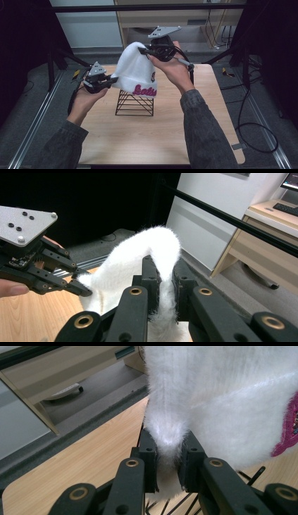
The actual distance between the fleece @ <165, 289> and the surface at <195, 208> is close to one hundred forty-seven centimetres.
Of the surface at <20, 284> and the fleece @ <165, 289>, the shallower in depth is the fleece @ <165, 289>.
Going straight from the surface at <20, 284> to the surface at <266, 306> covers one hundred seventy-one centimetres.
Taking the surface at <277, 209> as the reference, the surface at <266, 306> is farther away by twenty-three centimetres.
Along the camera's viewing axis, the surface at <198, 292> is seven centimetres out.
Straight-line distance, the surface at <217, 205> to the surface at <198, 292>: one hundred thirty-six centimetres.
